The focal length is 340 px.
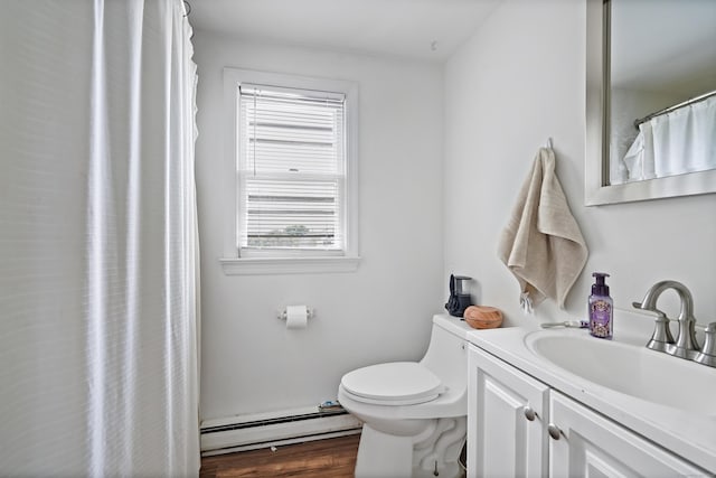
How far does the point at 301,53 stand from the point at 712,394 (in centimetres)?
214

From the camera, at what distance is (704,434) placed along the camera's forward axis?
54 cm

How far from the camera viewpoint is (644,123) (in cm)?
101

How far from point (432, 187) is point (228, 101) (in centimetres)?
128

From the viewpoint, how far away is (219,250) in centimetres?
185

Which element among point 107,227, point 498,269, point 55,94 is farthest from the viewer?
point 498,269

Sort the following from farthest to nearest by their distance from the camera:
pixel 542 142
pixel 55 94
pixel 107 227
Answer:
pixel 542 142, pixel 107 227, pixel 55 94

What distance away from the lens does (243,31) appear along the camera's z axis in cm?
181

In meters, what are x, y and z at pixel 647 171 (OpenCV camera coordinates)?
(0.84, -0.19, 0.99)

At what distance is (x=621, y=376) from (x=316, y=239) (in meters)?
1.50

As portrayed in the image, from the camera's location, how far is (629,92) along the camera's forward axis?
3.47 ft

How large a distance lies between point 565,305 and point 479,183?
30.3 inches

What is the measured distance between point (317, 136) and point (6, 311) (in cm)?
173

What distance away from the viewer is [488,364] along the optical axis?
3.40 ft

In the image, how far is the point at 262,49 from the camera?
189cm

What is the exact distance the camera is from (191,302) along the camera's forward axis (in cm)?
144

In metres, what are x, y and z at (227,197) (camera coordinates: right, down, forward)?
(-0.71, -0.23, 1.86)

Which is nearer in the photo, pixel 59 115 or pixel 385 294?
pixel 59 115

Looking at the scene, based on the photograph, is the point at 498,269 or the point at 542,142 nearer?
the point at 542,142

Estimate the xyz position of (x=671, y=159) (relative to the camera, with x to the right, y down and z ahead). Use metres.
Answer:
(0.85, -0.22, 0.92)

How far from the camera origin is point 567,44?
1262 mm

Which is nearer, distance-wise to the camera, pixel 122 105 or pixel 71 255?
pixel 71 255

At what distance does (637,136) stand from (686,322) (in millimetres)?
548
